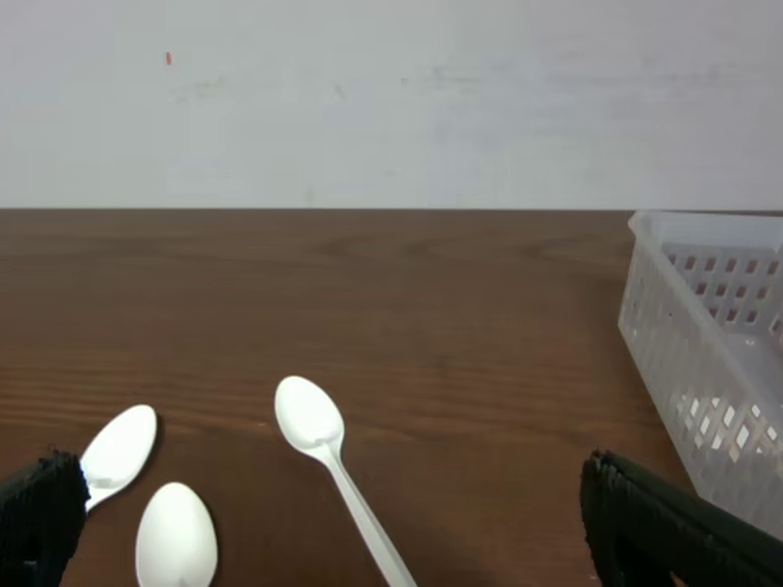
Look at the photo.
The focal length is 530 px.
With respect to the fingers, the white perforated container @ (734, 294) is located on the right.
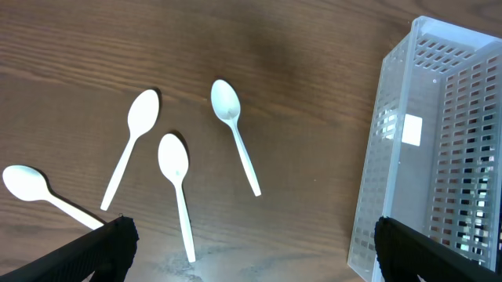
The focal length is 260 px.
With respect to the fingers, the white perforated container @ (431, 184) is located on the right.
